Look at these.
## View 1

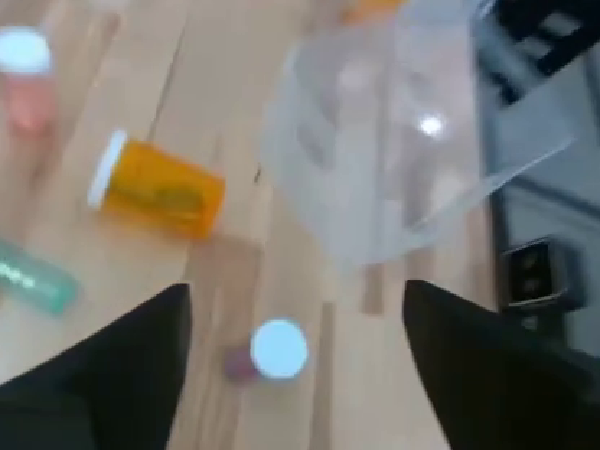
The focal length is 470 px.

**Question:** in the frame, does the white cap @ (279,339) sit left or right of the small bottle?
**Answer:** Right.

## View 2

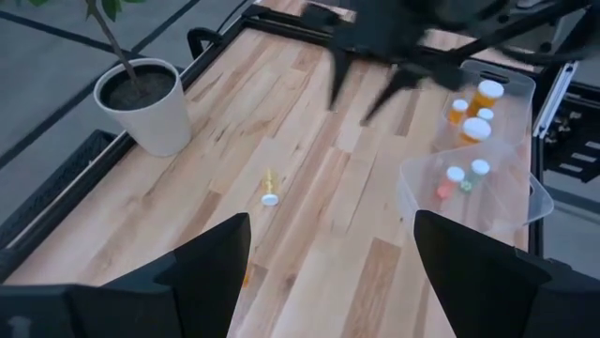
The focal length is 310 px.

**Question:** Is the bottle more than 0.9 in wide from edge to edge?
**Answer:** Yes.

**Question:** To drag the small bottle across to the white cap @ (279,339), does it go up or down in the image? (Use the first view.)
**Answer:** Down.

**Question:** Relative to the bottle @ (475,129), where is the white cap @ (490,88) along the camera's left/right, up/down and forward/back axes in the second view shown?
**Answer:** 2.5 in to the right; 3.5 in up; 2.3 in forward.

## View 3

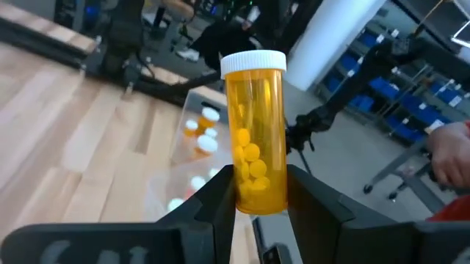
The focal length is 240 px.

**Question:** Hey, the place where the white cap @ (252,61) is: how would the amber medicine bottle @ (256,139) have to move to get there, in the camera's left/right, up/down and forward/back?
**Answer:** 0.1 in to the left; 1.2 in up; 0.1 in back.

